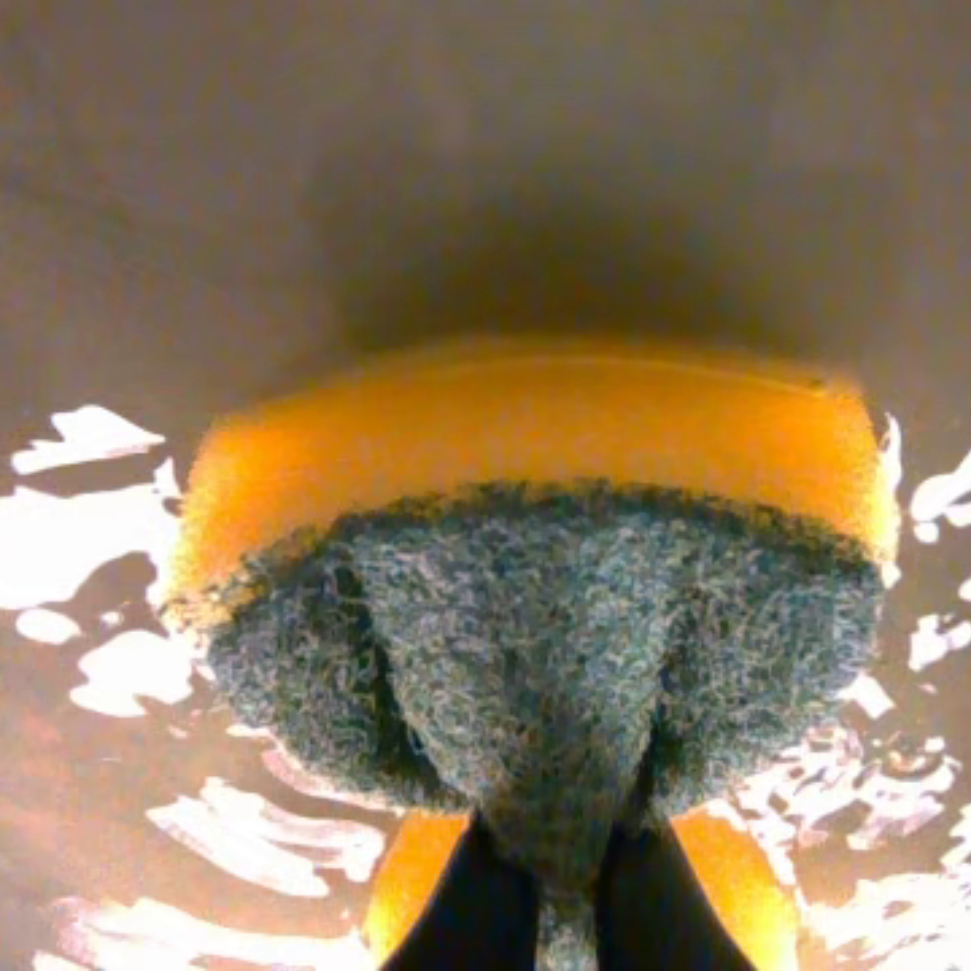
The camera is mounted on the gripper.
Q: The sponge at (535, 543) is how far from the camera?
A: About 6cm
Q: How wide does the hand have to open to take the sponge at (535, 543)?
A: About 5cm
